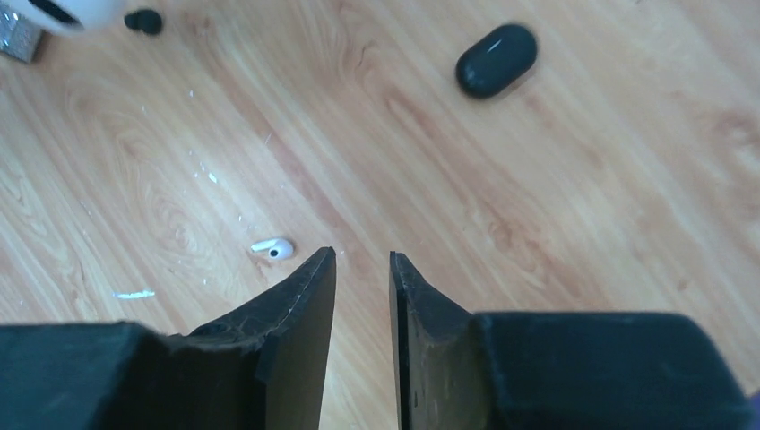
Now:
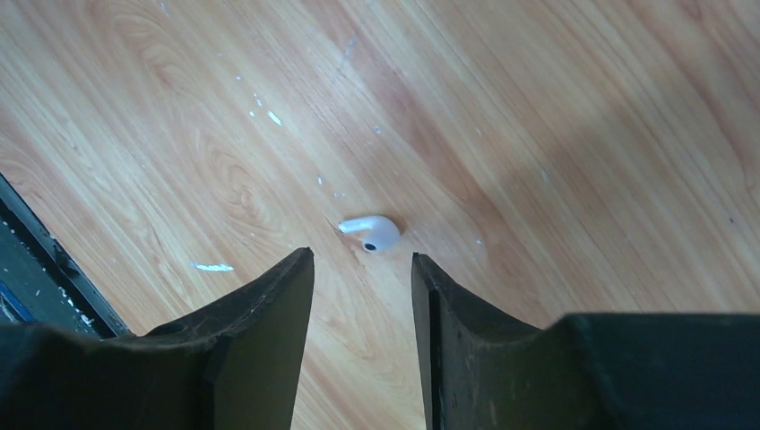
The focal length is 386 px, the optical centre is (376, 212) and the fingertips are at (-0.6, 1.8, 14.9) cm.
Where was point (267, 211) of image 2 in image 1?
[195, 242]
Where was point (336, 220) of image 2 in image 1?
[249, 244]
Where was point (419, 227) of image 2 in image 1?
[305, 245]
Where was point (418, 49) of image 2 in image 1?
[308, 143]
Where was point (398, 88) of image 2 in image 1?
[295, 162]
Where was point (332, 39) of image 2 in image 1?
[257, 134]
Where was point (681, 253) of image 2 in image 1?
[447, 248]
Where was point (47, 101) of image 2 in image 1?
[6, 162]
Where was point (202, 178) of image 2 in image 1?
[144, 220]
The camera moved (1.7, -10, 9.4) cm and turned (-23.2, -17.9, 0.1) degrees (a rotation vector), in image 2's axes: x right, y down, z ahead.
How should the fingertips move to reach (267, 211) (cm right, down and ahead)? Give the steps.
In image 1: (195, 242)
Lens distortion: small
Without the rotation = (195, 242) rotated by (23.2, 17.9, -0.1) degrees = (323, 84)
Shift in y = 84 - 211 = -127 px
Pixels from centre = 84 - 212 = -128 px
Depth = (focal length * move down - pixels from centre * move ahead) / shift = (386 * (-10) - (-128) * 9.4) / (-127) = (-3860 - (-1203.2)) / (-127) = -2656.8 / (-127) = 20.9 cm
Right of the camera = (x - centre x) * depth / focal length = (267 - 376) * 20.9 / 386 = -5.9 cm
Down from the camera = (y - centre y) * depth / focal length = (211 - 212) * 20.9 / 386 = -0.1 cm
Offset = (right, down, depth) - fingertips = (-5.9, -0.1, 20.9) - (-0.6, 1.8, 14.9) = (-5.3, -1.9, 6.0) cm
If I closed now, would that point be between the fingertips? no
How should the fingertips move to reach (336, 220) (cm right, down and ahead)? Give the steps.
In image 1: (249, 244)
Lens distortion: small
Without the rotation = (249, 244) rotated by (23.2, 17.9, -0.1) degrees = (372, 84)
Shift in y = 84 - 220 = -136 px
Pixels from centre = 84 - 212 = -128 px
Depth = (focal length * move down - pixels from centre * move ahead) / shift = (386 * (-10) - (-128) * 9.4) / (-136) = (-3860 - (-1203.2)) / (-136) = -2656.8 / (-136) = 19.5 cm
Right of the camera = (x - centre x) * depth / focal length = (336 - 376) * 19.5 / 386 = -2.0 cm
Down from the camera = (y - centre y) * depth / focal length = (220 - 212) * 19.5 / 386 = 0.4 cm
Offset = (right, down, depth) - fingertips = (-2.0, 0.4, 19.5) - (-0.6, 1.8, 14.9) = (-1.4, -1.4, 4.6) cm
If I closed now, would that point be between the fingertips? no
